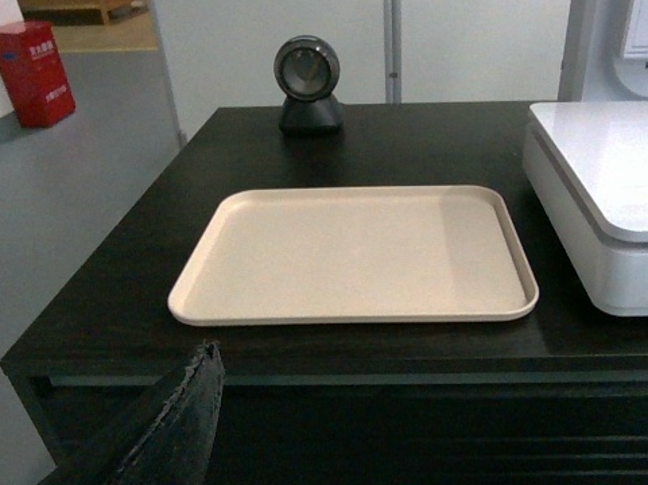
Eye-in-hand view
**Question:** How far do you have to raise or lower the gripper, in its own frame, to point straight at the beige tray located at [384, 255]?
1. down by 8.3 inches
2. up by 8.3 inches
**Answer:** 1.

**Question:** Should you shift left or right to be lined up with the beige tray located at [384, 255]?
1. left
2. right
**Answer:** 1.

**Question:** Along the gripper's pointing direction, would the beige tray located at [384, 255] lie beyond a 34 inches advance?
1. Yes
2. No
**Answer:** 2.

